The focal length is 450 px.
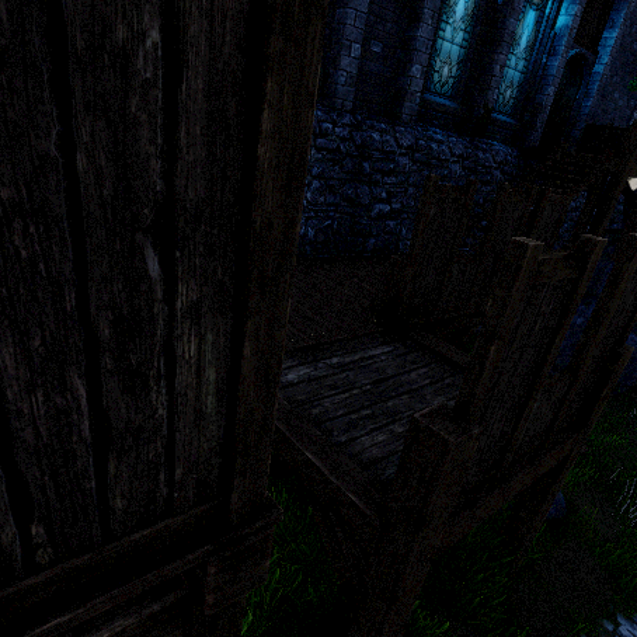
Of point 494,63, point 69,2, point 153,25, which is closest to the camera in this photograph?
point 69,2

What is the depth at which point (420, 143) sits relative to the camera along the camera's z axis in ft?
36.2

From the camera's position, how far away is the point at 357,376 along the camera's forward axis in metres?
5.51

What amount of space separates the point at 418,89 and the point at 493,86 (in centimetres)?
286

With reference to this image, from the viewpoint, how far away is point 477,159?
12.6 m

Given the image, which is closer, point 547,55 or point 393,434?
point 393,434

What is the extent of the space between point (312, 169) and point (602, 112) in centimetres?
1410

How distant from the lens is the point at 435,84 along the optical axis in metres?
11.4

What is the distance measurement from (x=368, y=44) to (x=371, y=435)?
28.3ft

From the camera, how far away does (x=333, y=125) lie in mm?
9491

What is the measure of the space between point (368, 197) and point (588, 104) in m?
10.5

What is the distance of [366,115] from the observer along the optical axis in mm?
10142

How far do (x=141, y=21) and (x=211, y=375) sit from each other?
899 mm

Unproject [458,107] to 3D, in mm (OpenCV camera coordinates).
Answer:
(3608, -5340, 11896)

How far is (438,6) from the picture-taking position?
32.6ft

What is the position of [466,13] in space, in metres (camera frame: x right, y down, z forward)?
(3.53, -7.13, 11.16)

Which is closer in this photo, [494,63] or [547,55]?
[494,63]

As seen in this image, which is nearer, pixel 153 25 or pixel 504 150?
pixel 153 25

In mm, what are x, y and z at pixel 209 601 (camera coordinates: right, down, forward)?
(-439, 1153, 1745)

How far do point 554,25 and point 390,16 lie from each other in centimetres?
661

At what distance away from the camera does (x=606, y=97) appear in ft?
55.2

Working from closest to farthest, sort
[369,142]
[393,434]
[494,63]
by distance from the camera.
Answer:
1. [393,434]
2. [369,142]
3. [494,63]

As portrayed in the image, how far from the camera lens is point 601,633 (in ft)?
20.8
